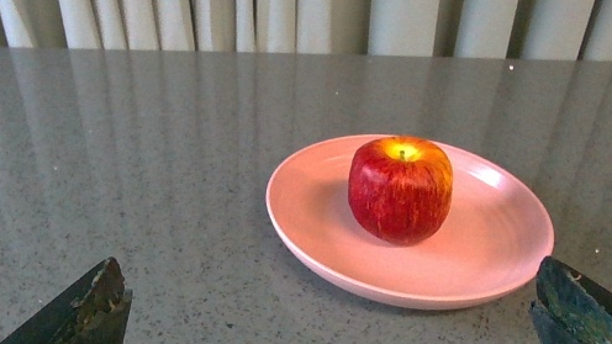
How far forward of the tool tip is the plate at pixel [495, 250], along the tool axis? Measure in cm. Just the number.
18.0
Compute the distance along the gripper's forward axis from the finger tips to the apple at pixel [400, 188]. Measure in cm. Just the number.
17.6
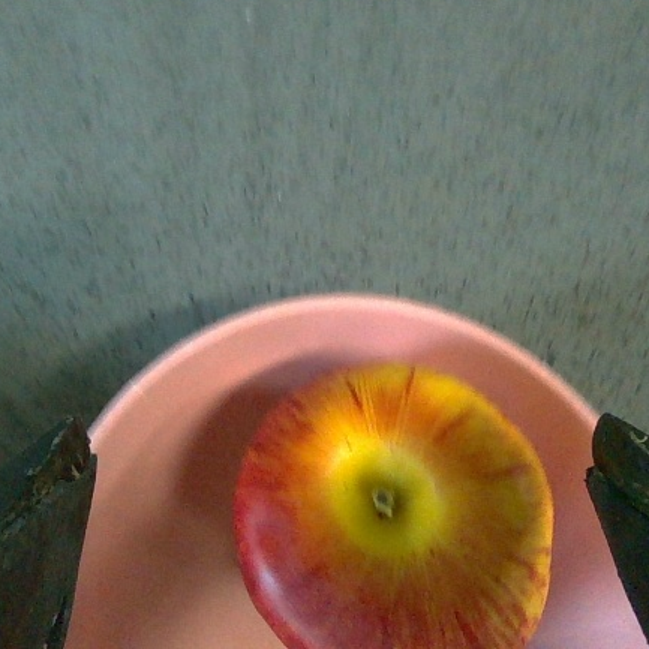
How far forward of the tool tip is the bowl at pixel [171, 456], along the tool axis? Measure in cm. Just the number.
2.9
